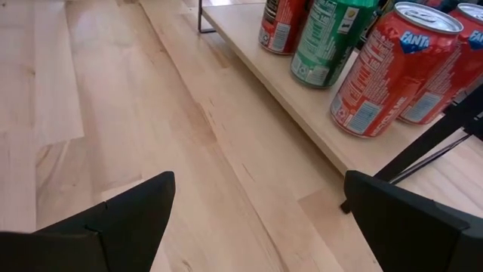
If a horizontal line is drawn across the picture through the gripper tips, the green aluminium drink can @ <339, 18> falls above it.
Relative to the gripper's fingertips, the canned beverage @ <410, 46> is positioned 12 cm to the right, 6 cm up and 11 cm forward.
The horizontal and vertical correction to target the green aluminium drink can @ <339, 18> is 9 cm to the right and 8 cm up.
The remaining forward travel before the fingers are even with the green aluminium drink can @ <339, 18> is 18 cm.
